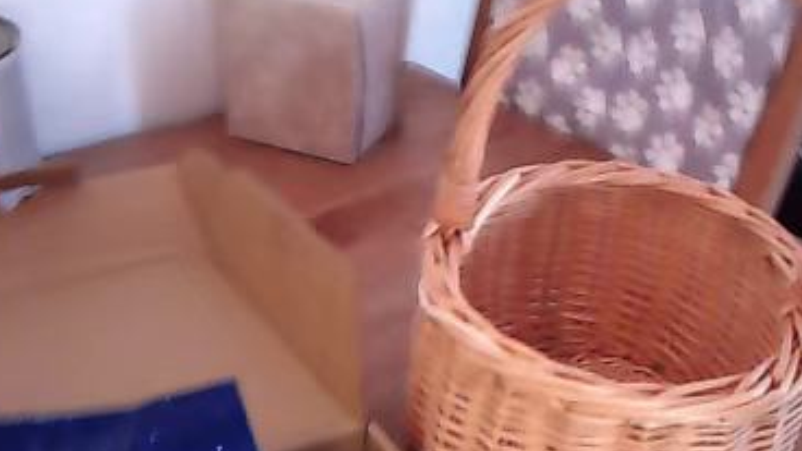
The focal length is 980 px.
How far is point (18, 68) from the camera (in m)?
0.614
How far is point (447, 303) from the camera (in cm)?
40.3
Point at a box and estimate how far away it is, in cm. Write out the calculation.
Position in the image: (308, 55)
Endpoints: (221, 64), (399, 64)
Size in the image = 399 - 221 = 178 px
Actual size ≈ 13.6 cm
Depth = focal length × actual size / size in the image = 980 × 13.6 / 178 = 74.9 cm
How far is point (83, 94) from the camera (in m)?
0.738
